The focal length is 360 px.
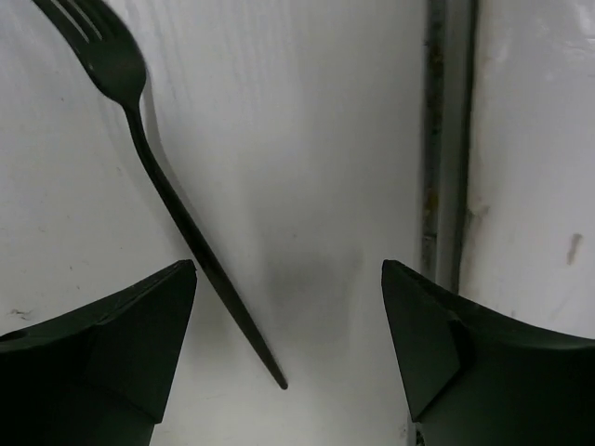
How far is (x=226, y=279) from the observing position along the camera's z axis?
0.543 feet

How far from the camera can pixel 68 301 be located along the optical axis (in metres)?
0.161

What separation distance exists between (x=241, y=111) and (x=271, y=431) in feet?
0.594

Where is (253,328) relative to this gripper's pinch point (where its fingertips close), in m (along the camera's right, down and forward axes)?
(-0.017, 0.033, 0.029)

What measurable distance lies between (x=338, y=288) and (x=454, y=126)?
8.9 cm

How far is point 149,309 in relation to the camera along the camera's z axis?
106 millimetres

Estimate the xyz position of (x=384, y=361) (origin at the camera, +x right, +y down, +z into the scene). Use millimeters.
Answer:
(47, 74, 202)

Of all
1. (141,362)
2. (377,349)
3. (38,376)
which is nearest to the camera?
(38,376)

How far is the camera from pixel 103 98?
0.424 feet

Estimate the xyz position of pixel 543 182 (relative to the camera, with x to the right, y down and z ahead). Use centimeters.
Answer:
(11.0, -2.1, 16.3)

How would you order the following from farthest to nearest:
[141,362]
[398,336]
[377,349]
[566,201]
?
[377,349] > [566,201] > [398,336] > [141,362]

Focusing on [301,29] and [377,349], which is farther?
[377,349]

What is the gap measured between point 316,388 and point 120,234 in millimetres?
132

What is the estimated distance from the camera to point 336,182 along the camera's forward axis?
154mm

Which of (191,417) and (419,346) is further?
(191,417)

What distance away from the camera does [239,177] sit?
148mm

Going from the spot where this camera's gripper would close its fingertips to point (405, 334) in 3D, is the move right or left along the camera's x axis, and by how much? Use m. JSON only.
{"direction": "right", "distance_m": 0.039}

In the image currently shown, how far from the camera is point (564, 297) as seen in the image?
0.194 metres

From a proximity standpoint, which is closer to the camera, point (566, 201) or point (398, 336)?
point (398, 336)

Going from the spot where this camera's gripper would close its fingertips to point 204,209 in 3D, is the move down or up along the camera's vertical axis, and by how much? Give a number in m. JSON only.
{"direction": "up", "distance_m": 0.024}

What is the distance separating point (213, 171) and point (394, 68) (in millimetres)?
81

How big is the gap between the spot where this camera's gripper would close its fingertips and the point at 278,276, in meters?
0.022

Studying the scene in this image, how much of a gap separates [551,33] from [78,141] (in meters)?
0.183

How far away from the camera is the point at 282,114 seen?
14.0 cm

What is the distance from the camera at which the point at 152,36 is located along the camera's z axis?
123 millimetres

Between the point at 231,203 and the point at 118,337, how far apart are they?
7.6 centimetres

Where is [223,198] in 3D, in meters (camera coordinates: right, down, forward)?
(-0.032, -0.012, 0.151)
